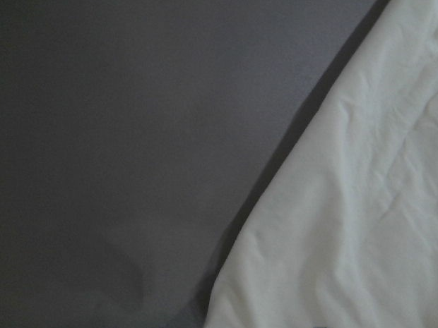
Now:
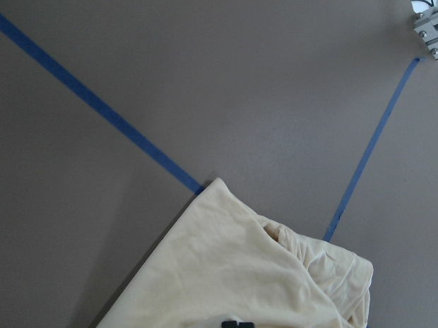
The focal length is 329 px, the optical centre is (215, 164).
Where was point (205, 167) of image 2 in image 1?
out of view
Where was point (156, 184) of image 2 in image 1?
out of view
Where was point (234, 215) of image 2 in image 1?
out of view
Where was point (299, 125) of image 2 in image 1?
out of view
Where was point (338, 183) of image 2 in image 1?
out of view
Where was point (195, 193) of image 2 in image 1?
out of view
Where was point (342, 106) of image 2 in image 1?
out of view
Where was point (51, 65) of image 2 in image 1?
out of view
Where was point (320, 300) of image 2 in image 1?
out of view
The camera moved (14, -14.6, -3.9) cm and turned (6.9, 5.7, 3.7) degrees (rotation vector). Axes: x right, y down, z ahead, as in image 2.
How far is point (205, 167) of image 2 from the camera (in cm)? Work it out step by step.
In image 1: out of view, so can't triangulate
Depth ≈ 30.1 cm
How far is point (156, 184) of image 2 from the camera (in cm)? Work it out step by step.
In image 1: out of view, so can't triangulate
Depth ≈ 28.1 cm
